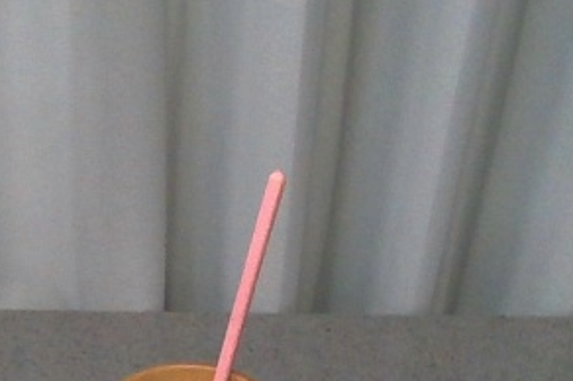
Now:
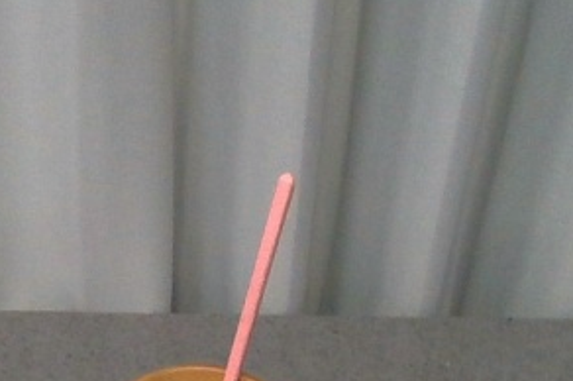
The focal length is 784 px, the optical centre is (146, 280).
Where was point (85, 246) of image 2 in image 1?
[78, 244]
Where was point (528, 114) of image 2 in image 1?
[521, 112]
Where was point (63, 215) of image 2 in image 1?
[56, 213]
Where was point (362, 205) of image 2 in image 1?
[354, 203]
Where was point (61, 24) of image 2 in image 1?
[53, 22]
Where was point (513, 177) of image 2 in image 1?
[505, 175]
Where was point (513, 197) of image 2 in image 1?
[505, 195]
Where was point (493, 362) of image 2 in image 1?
[486, 360]
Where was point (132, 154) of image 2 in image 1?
[124, 152]
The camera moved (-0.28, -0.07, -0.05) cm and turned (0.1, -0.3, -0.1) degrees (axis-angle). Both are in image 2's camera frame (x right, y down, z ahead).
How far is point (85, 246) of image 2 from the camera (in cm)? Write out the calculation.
In image 1: (78, 244)
Lens distortion: small
Without the rotation = (78, 244) rotated by (-0.1, 0.3, 0.1) degrees = (82, 245)
Shift in x = 82 − 85 = -3 px, too small to triangulate
Estimated depth ≈ 61.5 cm
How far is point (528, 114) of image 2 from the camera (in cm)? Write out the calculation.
In image 1: (521, 112)
Lens distortion: small
Without the rotation = (521, 112) rotated by (-0.1, 0.3, 0.1) degrees = (526, 114)
Shift in x = 526 − 528 = -2 px, too small to triangulate
Estimated depth ≈ 61.8 cm
